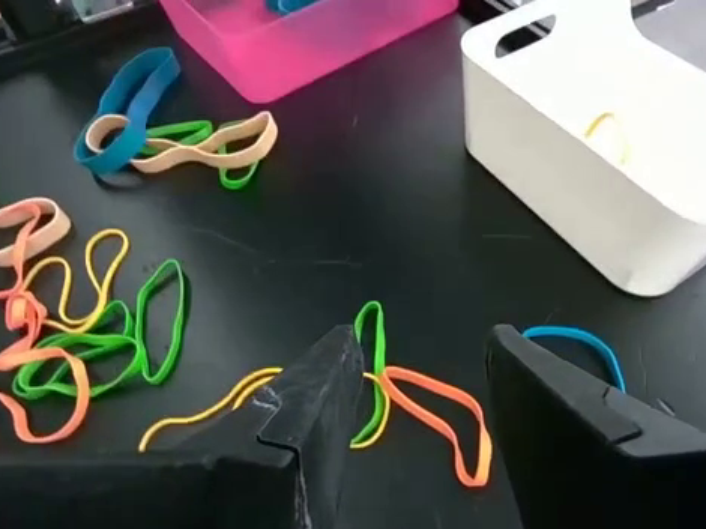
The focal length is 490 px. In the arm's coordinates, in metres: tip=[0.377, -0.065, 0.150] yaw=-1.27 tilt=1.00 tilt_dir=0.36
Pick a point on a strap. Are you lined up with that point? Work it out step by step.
Strap: at (394, 374)
Spot straight below the gripper: (434, 497)
Gap right in the picture ≈ -0.018 m
Gap up in the picture ≈ 0.061 m
Picture right, in the arm's axes = (cos(yaw), sin(yaw)) = (cos(-1.27), sin(-1.27)) = (0.296, -0.955)
Picture up, in the arm's axes = (-sin(yaw), cos(yaw)) = (0.955, 0.296)
Move = gap right × picture right + gap up × picture up = -0.018 × (0.296, -0.955) + 0.061 × (0.955, 0.296) = (0.053, 0.035) m
Goal = tip + move = (0.377, -0.065) + (0.053, 0.035) = (0.430, -0.030) m
Distance to move = √(0.053² + 0.035²) = 0.064 m
Lined up (within 0.02 m)? 0.064 ≥ 0.02, so no
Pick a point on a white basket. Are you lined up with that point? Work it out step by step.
White basket: at (615, 194)
Spot straight below the gripper: (434, 497)
Gap right in the picture ≈ 0.100 m
Gap up in the picture ≈ 0.128 m
Picture right, in the arm's axes = (cos(yaw), sin(yaw)) = (cos(-1.27), sin(-1.27)) = (0.296, -0.955)
Picture up, in the arm's axes = (-sin(yaw), cos(yaw)) = (0.955, 0.296)
Move = gap right × picture right + gap up × picture up = 0.100 × (0.296, -0.955) + 0.128 × (0.955, 0.296) = (0.152, -0.058) m
Goal = tip + move = (0.377, -0.065) + (0.152, -0.058) = (0.529, -0.123) m
Distance to move = √(0.152² + (-0.058)²) = 0.163 m
Lined up (within 0.02 m)? 0.163 ≥ 0.02, so no
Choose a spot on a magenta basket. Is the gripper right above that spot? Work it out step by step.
Magenta basket: at (271, 50)
Spot straight below the gripper: (434, 497)
Gap right in the picture ≈ -0.106 m
Gap up in the picture ≈ 0.303 m
Picture right, in the arm's axes = (cos(yaw), sin(yaw)) = (cos(-1.27), sin(-1.27)) = (0.296, -0.955)
Picture up, in the arm's axes = (-sin(yaw), cos(yaw)) = (0.955, 0.296)
Move = gap right × picture right + gap up × picture up = -0.106 × (0.296, -0.955) + 0.303 × (0.955, 0.296) = (0.258, 0.191) m
Goal = tip + move = (0.377, -0.065) + (0.258, 0.191) = (0.635, 0.126) m
Distance to move = √(0.258² + 0.191²) = 0.321 m
Lined up (within 0.02 m)? 0.321 ≥ 0.02, so no
